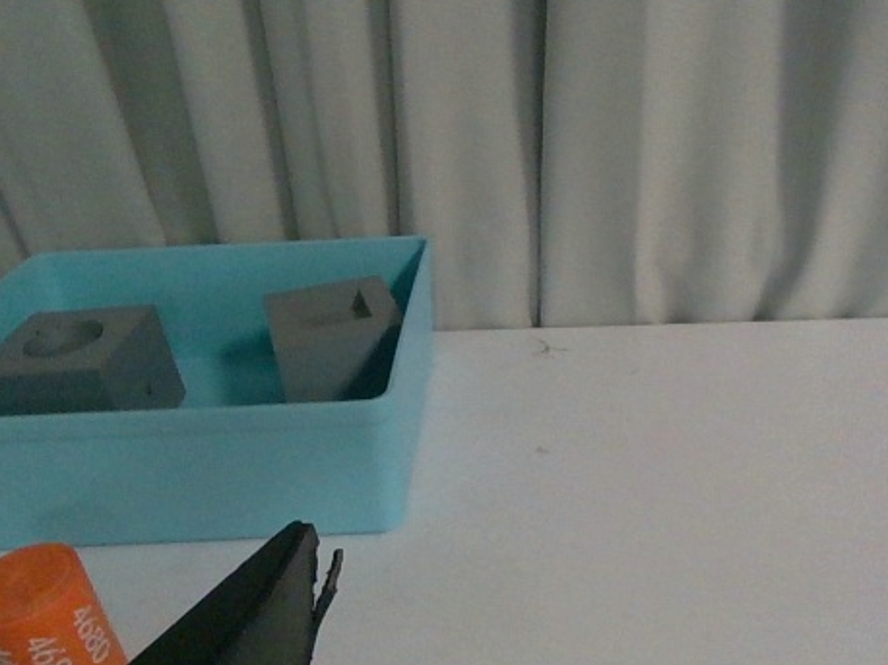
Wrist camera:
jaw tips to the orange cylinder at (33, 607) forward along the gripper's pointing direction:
0.15 m.
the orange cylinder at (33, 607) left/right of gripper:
Left.
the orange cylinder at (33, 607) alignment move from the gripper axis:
Left by 0.22 m, then down by 0.19 m.
